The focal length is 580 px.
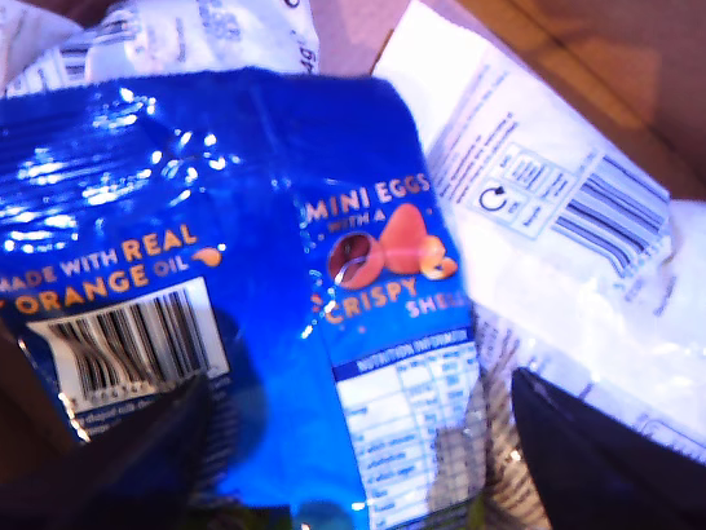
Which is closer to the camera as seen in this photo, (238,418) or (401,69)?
(238,418)

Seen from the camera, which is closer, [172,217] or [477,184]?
[172,217]

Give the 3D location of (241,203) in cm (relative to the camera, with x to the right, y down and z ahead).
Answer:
(-2.3, -1.3, 12.1)

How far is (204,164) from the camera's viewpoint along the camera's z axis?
0.120 metres

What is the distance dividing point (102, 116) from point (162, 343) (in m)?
0.046

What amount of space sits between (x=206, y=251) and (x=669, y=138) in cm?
14.4

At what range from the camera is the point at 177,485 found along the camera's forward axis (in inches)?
4.41

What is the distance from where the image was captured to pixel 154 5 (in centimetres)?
14.2

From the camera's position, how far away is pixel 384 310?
12.9cm

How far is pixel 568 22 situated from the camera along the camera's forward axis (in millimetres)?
172

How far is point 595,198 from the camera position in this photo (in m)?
0.150

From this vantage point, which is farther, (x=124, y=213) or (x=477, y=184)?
(x=477, y=184)

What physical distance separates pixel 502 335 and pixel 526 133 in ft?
0.185

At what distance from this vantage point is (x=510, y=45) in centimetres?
18.5

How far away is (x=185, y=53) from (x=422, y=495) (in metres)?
0.116

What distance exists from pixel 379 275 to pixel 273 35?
74 mm

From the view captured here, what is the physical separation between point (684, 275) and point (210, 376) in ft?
0.372

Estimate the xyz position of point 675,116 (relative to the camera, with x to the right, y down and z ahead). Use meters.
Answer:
(0.092, -0.042, 0.171)

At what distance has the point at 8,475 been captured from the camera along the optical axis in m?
0.140

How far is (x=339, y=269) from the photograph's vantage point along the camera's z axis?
12.7 cm

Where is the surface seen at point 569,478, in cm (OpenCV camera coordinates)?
(3.9, 3.8, 10.6)
